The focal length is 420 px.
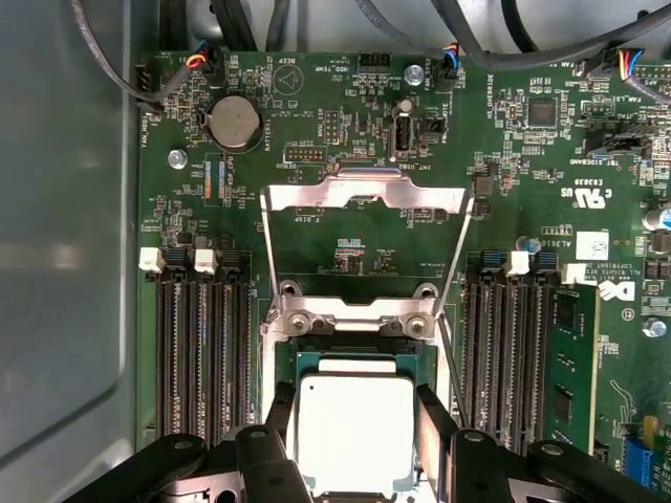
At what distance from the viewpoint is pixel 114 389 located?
158 mm

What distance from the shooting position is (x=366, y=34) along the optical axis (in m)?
0.18

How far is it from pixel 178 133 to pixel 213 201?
31mm

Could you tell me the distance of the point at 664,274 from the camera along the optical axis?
166 mm

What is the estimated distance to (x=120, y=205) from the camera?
160mm

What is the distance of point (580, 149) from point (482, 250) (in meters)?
0.06

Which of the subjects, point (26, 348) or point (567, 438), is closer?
point (26, 348)

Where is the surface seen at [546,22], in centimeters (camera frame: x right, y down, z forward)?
(9.4, -10.4, 18.0)

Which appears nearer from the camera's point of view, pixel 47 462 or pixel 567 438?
pixel 47 462

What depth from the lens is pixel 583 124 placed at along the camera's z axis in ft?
0.55

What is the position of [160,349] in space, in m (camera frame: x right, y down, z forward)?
(-0.070, 0.037, 0.168)

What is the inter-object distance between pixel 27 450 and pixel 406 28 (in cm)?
20.5

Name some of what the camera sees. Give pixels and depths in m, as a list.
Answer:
- cpu (355, 430): 0.149 m

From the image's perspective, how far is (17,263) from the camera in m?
0.11

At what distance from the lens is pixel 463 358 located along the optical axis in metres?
0.17

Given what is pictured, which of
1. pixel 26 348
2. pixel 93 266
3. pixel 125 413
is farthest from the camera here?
pixel 125 413

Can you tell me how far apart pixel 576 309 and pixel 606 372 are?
0.04 m

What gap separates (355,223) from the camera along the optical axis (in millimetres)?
169
